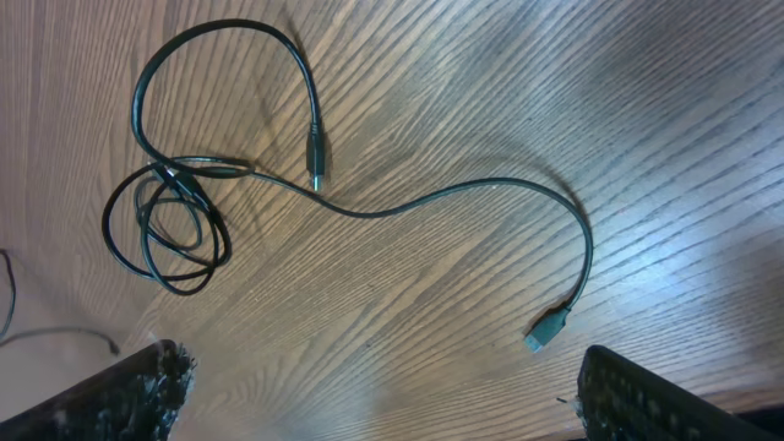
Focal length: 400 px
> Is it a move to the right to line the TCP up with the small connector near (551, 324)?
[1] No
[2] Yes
2
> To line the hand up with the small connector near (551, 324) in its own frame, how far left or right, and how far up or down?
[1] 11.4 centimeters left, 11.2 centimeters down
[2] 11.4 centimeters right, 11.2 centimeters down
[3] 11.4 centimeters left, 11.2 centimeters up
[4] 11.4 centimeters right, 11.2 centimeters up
2
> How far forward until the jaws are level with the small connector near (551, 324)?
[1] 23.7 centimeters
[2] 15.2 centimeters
2
